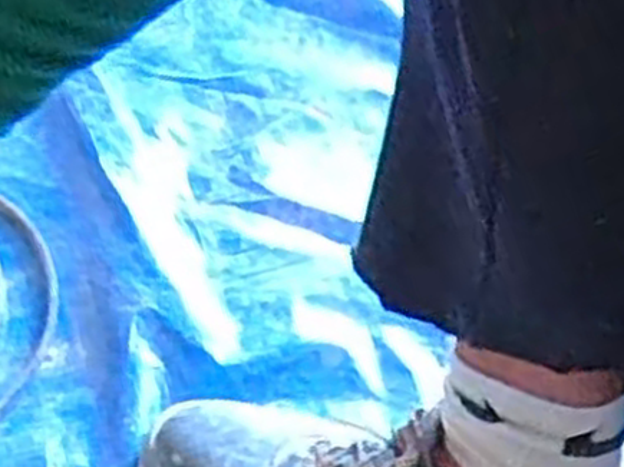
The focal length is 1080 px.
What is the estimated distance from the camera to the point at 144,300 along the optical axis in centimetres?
72.9

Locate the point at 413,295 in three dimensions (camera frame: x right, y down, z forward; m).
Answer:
(0.043, 0.027, 0.472)

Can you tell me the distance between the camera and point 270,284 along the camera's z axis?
0.768 meters

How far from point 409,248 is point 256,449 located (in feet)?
0.687

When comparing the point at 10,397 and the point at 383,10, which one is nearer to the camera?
the point at 10,397

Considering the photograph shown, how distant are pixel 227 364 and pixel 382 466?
162mm

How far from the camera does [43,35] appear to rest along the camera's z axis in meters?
0.340

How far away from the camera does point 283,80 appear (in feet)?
3.124

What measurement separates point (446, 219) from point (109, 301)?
347 mm

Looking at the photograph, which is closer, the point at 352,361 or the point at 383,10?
the point at 352,361

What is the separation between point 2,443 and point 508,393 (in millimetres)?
319

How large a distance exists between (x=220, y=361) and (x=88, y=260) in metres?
0.137

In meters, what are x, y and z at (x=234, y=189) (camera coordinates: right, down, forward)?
(-0.061, -0.034, 0.855)

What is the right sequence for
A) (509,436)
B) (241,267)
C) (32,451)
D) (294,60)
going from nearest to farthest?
(509,436) < (32,451) < (241,267) < (294,60)

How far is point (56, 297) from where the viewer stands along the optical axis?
29.44 inches

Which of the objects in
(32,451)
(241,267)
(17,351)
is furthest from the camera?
(241,267)

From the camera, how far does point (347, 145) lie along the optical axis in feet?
3.011

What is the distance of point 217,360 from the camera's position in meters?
0.708

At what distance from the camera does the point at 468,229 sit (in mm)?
452

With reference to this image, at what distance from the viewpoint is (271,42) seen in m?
0.998

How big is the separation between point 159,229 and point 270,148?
0.434 ft

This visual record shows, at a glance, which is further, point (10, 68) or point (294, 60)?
point (294, 60)

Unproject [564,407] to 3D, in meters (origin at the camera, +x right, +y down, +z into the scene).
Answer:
(0.115, 0.081, 0.509)
